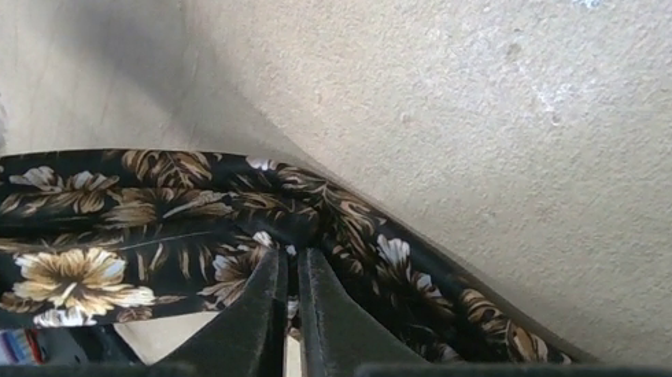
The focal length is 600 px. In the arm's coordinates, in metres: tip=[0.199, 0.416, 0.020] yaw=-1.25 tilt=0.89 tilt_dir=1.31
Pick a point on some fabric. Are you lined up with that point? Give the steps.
Fabric: at (120, 220)
Going straight down, the gripper lands at: (319, 247)
Error right in the picture: about -0.021 m
Error up in the picture: about 0.015 m
Picture right, in the arm's axes = (cos(yaw), sin(yaw)) = (cos(-1.25), sin(-1.25)) = (0.315, -0.949)
Picture up, in the arm's axes = (-sin(yaw), cos(yaw)) = (0.949, 0.315)
Move = error right * picture right + error up * picture up = -0.021 * (0.315, -0.949) + 0.015 * (0.949, 0.315) = (0.008, 0.025) m
Goal = tip + move = (0.199, 0.416) + (0.008, 0.025) = (0.207, 0.441) m
Distance to move = sqrt(0.008^2 + 0.025^2) = 0.026 m
Lined up (within 0.02 m)? 0.026 >= 0.02, so no
